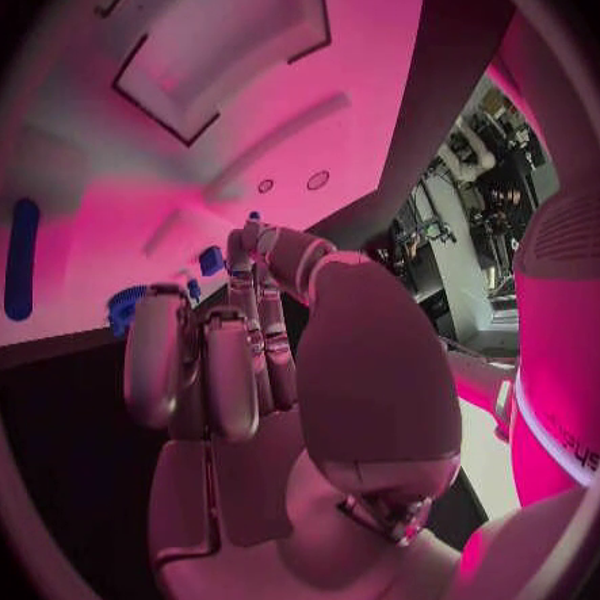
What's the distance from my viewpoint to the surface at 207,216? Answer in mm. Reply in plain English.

Measured from the camera, the surface at 207,216 is 125 millimeters away.

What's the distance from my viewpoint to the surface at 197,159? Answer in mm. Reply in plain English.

Measured from the camera, the surface at 197,159 is 81 millimeters away.

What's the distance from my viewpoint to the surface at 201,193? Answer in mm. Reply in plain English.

Measured from the camera, the surface at 201,193 is 104 millimeters away.

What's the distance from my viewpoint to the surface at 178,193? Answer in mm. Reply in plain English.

Measured from the camera, the surface at 178,193 is 92 millimeters away.

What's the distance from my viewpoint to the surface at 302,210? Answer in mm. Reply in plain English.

Measured from the camera, the surface at 302,210 is 192 millimeters away.

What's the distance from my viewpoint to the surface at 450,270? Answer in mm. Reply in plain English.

Measured from the camera, the surface at 450,270 is 2085 millimeters away.

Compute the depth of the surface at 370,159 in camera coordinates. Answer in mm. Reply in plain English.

From where the picture was taken, the surface at 370,159 is about 156 millimeters away.

